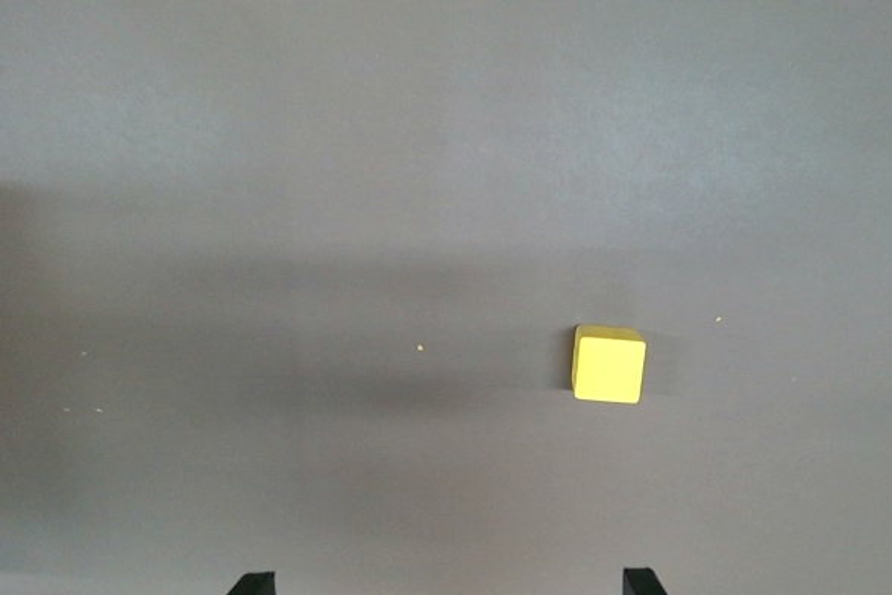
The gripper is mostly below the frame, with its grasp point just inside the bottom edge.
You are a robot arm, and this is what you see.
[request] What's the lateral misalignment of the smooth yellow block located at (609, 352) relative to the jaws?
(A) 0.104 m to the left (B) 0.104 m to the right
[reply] (B) 0.104 m to the right
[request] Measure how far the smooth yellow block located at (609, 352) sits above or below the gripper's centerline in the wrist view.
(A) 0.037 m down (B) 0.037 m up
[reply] (B) 0.037 m up
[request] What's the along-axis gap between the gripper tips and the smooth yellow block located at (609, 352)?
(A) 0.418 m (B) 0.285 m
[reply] (B) 0.285 m
